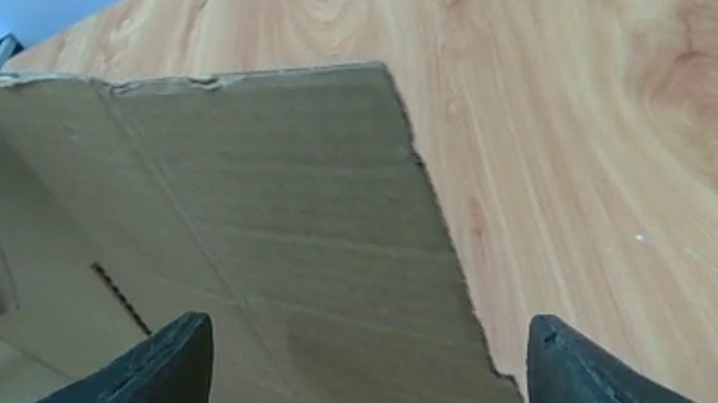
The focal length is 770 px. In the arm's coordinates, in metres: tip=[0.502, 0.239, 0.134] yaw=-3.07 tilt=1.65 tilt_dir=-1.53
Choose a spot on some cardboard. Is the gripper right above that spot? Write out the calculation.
Cardboard: at (264, 203)
Where the gripper would land: (341, 327)
Gap right in the image ≈ 0.003 m
Gap up in the image ≈ -0.001 m
Image right, in the arm's axes = (cos(yaw), sin(yaw)) = (cos(-3.07), sin(-3.07)) = (-0.997, -0.072)
Image up, in the arm's axes = (-sin(yaw), cos(yaw)) = (0.072, -0.997)
Move = gap right * image right + gap up * image up = 0.003 * (-0.997, -0.072) + (-0.001) * (0.072, -0.997) = (-0.003, 0.001) m
Goal = tip + move = (0.502, 0.239) + (-0.003, 0.001) = (0.499, 0.240) m
Distance to move = sqrt((-0.003)^2 + 0.001^2) = 0.003 m
Lined up (within 0.02 m)? 0.003 < 0.02, so yes
